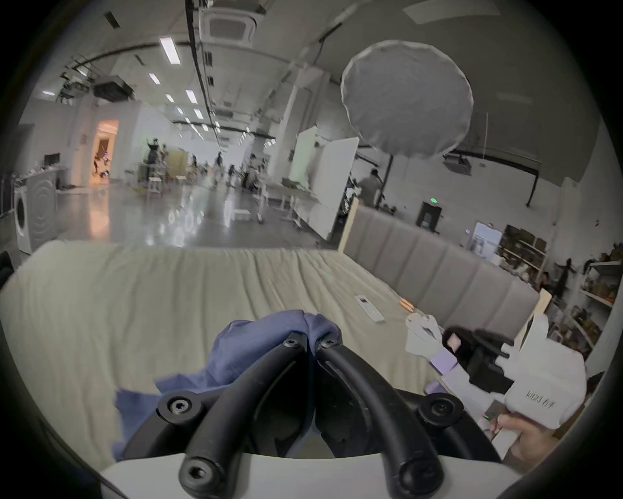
1. quick q: the point at (x=426, y=299) farther from cam than the point at (x=349, y=142)? Yes or no?
no
2. Which is nearer in depth, the point at (x=400, y=162) or the point at (x=257, y=138)? Use a full sentence.
Of the point at (x=400, y=162) and the point at (x=257, y=138), the shallower in depth is the point at (x=257, y=138).
3. Out of the point at (x=448, y=360) and the point at (x=462, y=174), which one is the farther away? Use a full sentence.
Given the point at (x=448, y=360) and the point at (x=462, y=174), the farther one from the lens is the point at (x=462, y=174).
4. What's the depth to the point at (x=399, y=325)? Use a full sentence.
The depth at the point at (x=399, y=325) is 2.1 feet.
5. Give an estimate of the distance between the point at (x=257, y=138) and the point at (x=399, y=325). Use a full sentence.
The point at (x=257, y=138) and the point at (x=399, y=325) are 25.0 feet apart.
6. what is distance between the point at (x=400, y=162) and the point at (x=448, y=360)
Use a full sentence.
The distance of the point at (x=400, y=162) from the point at (x=448, y=360) is about 30.1 feet.
7. need distance the point at (x=462, y=174) to the point at (x=349, y=142)
Use a full sentence.
The point at (x=349, y=142) lies at a distance from the point at (x=462, y=174) of about 17.6 feet.
